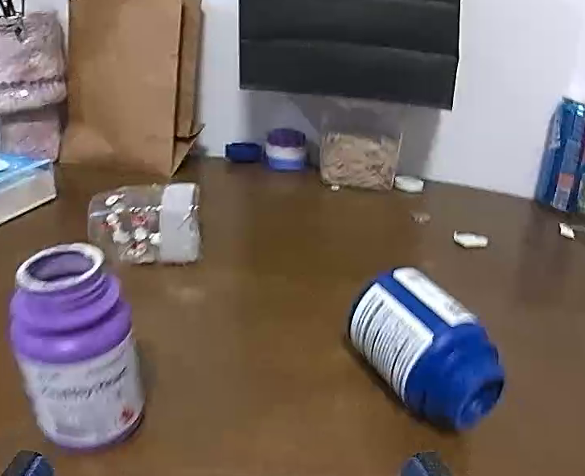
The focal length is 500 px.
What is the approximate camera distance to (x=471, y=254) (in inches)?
19.21

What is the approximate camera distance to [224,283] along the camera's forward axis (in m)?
0.396

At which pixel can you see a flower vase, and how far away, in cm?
[22,83], 60.0 cm

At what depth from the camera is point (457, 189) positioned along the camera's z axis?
2.211ft

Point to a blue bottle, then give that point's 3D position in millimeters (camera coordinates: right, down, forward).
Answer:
[425,350], at (71, 58, 252)

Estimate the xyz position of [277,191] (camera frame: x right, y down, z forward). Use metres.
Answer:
(-0.018, -0.057, 0.599)

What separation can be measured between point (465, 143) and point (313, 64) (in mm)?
271

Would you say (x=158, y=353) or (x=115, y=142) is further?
(x=115, y=142)

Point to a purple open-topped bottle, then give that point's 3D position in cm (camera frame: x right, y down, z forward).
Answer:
(76,346), at (-9.6, 4.7, 20.2)

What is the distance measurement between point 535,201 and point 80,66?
2.264ft

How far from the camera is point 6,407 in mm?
249

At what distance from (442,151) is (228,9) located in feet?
1.174

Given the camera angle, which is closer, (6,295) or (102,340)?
(102,340)

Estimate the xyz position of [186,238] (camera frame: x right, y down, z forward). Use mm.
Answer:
(-87, -1, 401)

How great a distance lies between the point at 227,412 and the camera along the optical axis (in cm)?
26.7

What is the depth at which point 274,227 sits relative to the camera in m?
0.502

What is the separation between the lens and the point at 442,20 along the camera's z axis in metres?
0.486

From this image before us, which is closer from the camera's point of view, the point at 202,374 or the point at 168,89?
the point at 202,374

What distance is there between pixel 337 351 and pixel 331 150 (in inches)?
13.57

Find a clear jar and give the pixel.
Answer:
(149,221)

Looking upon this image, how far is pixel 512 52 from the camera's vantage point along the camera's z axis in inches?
24.32
